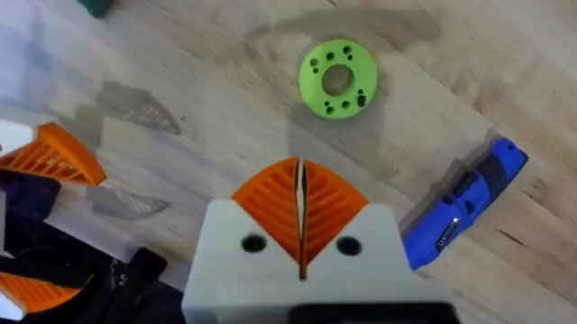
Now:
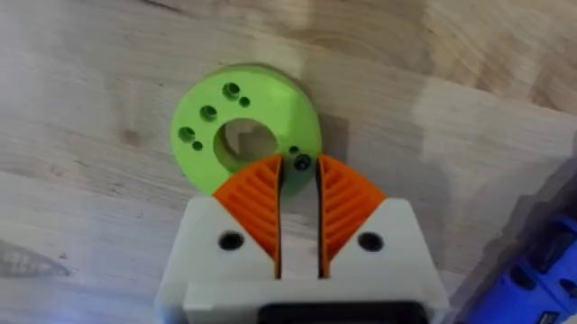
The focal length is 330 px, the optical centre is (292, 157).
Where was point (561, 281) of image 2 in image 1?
[466, 202]
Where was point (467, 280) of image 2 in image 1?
[415, 206]
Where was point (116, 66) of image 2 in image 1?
[287, 17]
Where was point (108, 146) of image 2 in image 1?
[257, 58]
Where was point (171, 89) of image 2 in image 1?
[309, 39]
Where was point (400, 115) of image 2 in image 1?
[413, 93]
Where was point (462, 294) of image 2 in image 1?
[410, 216]
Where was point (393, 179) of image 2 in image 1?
[398, 128]
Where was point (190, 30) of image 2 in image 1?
[333, 14]
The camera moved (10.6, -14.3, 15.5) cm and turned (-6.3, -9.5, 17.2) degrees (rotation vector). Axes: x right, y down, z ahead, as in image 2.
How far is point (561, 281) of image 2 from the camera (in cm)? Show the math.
Match in image 1: (466, 202)
Lens distortion: small
Corrected for the turn = (466, 202) rotated by (6.3, 9.5, -17.2) degrees = (543, 101)
Parallax in y = 101 - 281 = -180 px
Pixels from centre = 101 - 157 = -56 px
Depth = (focal length · move down - pixels from centre · move ahead) / parallax = (330 · (-14.3) - (-56) · 15.5) / (-180) = (-4719 - (-868)) / (-180) = -3851 / (-180) = 21.4 cm
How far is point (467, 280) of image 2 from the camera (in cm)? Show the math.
Match in image 1: (415, 206)
Lens distortion: small
Corrected for the turn = (415, 206) rotated by (6.3, 9.5, -17.2) degrees = (485, 122)
Parallax in y = 122 - 280 = -158 px
Pixels from centre = 122 - 157 = -35 px
Depth = (focal length · move down - pixels from centre · move ahead) / parallax = (330 · (-14.3) - (-35) · 15.5) / (-158) = (-4719 - (-542.5)) / (-158) = -4176.5 / (-158) = 26.4 cm
